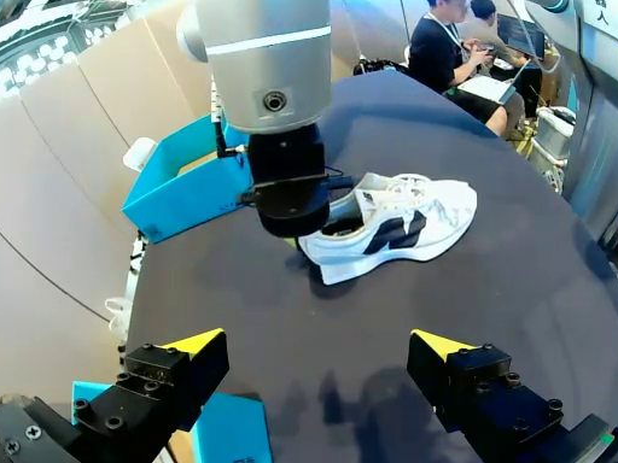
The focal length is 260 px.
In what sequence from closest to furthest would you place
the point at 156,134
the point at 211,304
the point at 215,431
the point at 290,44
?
the point at 290,44 → the point at 215,431 → the point at 211,304 → the point at 156,134

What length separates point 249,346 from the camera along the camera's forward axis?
35.1 centimetres

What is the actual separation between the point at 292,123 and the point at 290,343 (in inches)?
11.36

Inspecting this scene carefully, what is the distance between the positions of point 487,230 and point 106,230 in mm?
2255

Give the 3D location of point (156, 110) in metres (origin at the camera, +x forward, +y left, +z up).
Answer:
(2.124, 1.621, 1.283)

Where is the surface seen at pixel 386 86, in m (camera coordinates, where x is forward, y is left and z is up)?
(0.816, -0.286, 0.549)

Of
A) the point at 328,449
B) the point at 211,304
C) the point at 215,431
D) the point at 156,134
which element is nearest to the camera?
the point at 215,431

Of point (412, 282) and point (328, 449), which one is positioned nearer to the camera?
point (328, 449)

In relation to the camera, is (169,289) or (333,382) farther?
(169,289)

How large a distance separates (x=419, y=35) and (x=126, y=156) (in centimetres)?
202.2

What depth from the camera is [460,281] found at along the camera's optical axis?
1.040 ft

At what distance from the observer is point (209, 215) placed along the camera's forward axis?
566 mm

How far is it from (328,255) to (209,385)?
263 millimetres

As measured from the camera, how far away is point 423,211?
0.323 m

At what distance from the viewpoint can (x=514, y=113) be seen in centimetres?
98.1

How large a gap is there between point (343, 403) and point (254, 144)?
1.016 ft

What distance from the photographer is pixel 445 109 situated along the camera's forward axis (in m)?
0.614

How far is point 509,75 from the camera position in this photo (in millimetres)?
1313

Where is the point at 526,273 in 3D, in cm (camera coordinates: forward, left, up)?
(28.0, -33.1, -6.2)

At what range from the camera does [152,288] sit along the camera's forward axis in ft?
1.627

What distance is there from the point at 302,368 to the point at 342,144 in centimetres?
51.9

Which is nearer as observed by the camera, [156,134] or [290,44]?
[290,44]

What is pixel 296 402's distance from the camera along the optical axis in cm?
28.1
